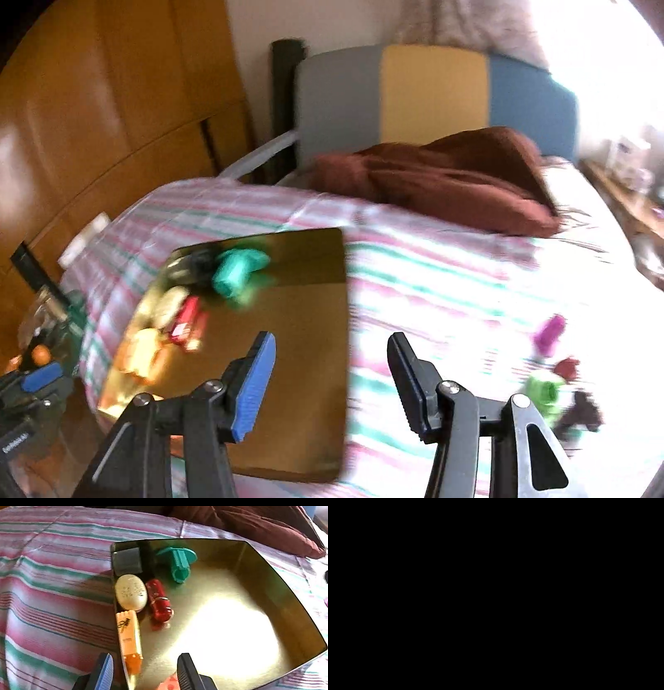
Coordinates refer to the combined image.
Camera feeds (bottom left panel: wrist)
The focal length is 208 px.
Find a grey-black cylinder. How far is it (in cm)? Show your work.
Location: (129, 562)
Opposite edges: (112, 564), (141, 560)
Size in the image = √((141 − 112)² + (564 − 560)²) = 29 px
True size ≈ 4.8 cm
Distance = focal length × true size ÷ size in the image = 208 × 4.8 ÷ 29 = 34.4 cm
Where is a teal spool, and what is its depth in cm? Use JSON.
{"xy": [177, 564], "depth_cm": 32.7}
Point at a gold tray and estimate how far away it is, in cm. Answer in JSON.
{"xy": [267, 570], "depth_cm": 32.8}
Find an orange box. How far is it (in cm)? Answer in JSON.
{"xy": [129, 640], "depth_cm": 22.4}
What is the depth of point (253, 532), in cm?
49.2
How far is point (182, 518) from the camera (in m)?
0.543
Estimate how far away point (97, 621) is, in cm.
28.7
